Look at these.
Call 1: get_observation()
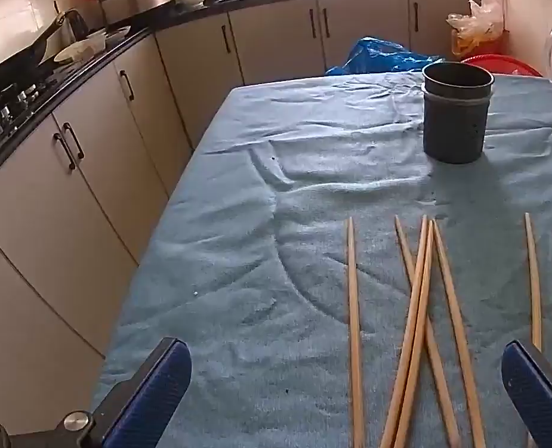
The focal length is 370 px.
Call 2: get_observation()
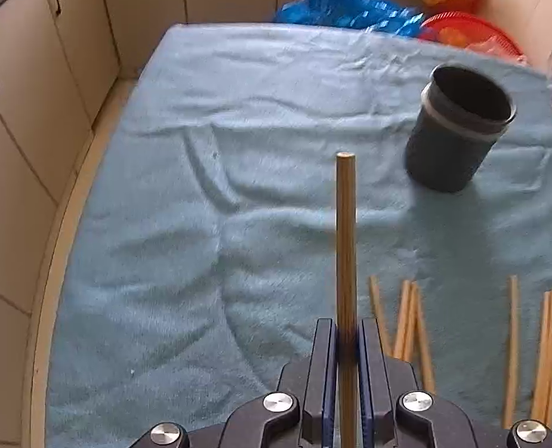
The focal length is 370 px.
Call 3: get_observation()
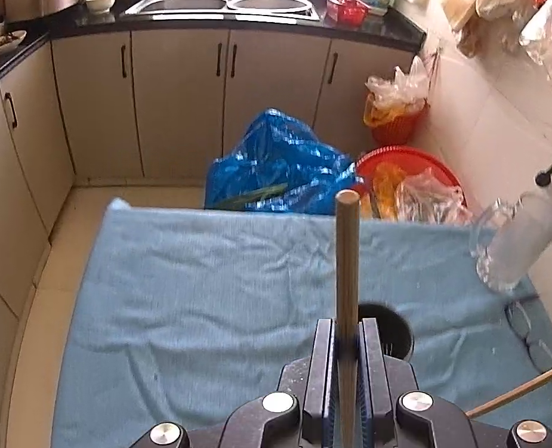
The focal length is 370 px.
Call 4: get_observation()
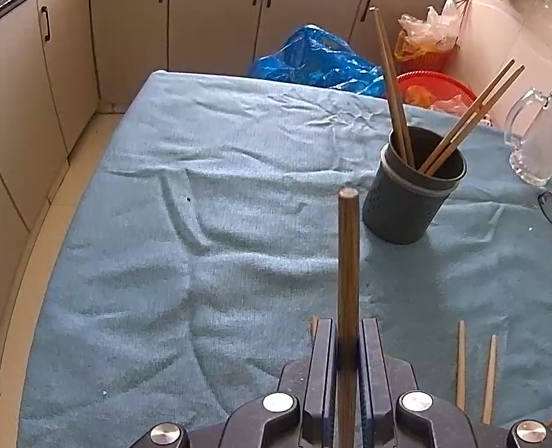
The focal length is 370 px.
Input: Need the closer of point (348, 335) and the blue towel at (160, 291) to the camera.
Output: Point (348, 335)
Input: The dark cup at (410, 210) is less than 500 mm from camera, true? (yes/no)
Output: Yes
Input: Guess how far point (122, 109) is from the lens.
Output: 1599 mm
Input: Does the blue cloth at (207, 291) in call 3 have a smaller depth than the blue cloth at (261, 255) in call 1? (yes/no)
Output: No
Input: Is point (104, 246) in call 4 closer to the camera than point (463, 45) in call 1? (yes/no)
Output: Yes
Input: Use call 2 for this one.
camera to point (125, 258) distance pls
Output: 291 mm
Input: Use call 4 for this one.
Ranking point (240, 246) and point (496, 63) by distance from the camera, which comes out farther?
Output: Point (496, 63)
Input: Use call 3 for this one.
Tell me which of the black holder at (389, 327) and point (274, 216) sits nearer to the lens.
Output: The black holder at (389, 327)
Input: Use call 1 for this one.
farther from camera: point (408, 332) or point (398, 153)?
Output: Point (398, 153)
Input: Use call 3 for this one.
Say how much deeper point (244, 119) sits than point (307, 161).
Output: 603 mm
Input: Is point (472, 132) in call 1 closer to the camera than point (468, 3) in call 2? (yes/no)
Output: Yes
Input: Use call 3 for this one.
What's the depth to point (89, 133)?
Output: 1420 mm
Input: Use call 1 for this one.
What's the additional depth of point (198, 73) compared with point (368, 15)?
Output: 275 mm
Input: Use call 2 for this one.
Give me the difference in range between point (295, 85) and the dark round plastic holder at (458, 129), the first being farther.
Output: 145 mm
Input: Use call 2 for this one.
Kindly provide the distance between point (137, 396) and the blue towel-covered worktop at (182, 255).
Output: 118 mm
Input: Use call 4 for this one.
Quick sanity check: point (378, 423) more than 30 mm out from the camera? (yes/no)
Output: Yes
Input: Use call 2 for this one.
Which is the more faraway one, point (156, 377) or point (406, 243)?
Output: Point (406, 243)
